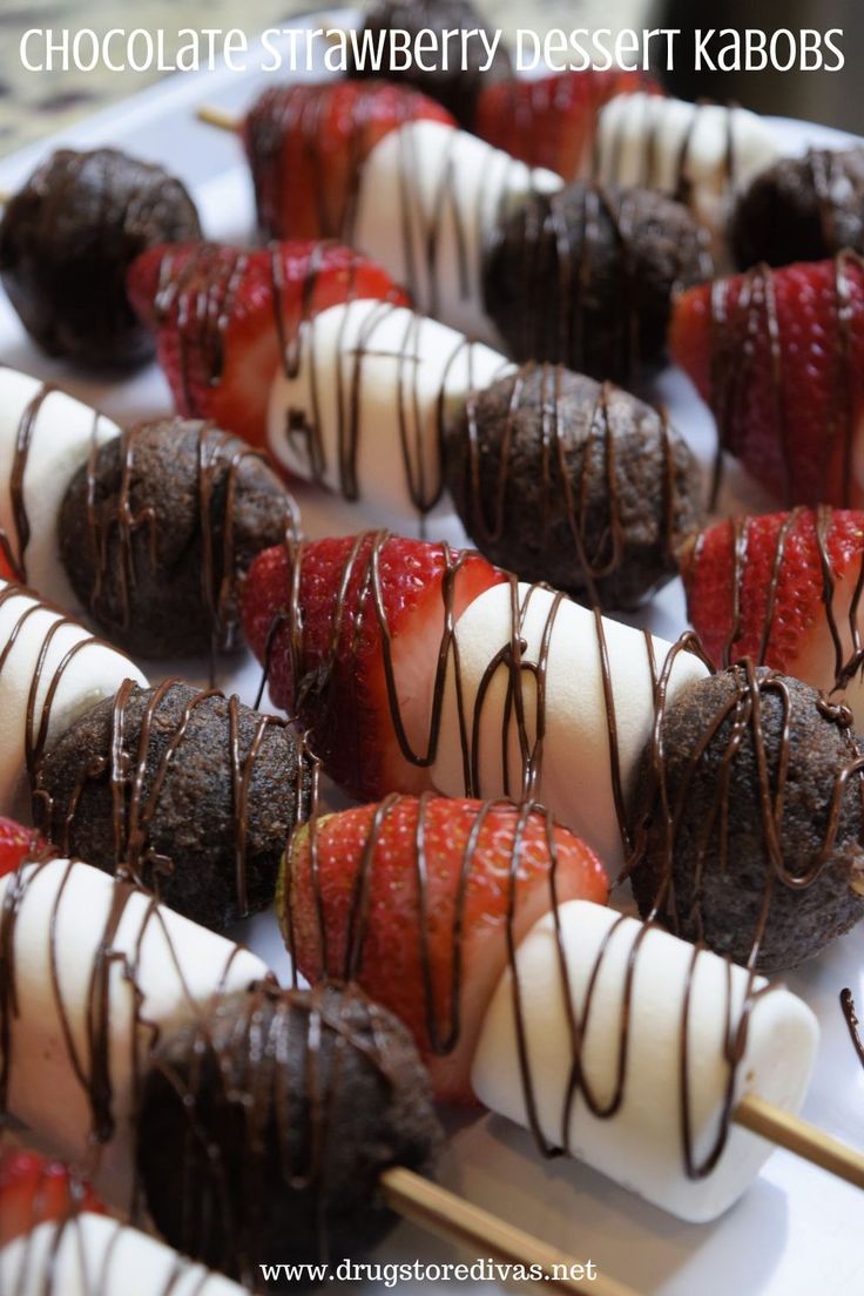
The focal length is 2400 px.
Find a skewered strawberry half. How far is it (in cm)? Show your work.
Pixel: (430, 908)
Edge pixels: (288, 942), (603, 871)
Apparent size = sqrt((603 - 288)**2 + (942 - 871)**2) = 323 px
Actual size ~ 2.9 cm
Depth = focal length * actual size / apparent size = 2400 * 2.9 / 323 = 21.5 cm
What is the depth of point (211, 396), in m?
0.29
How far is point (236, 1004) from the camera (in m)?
0.21
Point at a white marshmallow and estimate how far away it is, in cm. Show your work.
Pixel: (648, 1054)
Edge pixels: (500, 981), (796, 1108)
Apparent size = sqrt((796 - 500)**2 + (1108 - 981)**2) = 322 px
Actual size ~ 2.8 cm
Depth = focal length * actual size / apparent size = 2400 * 2.8 / 322 = 20.9 cm
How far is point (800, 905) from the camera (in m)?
0.23
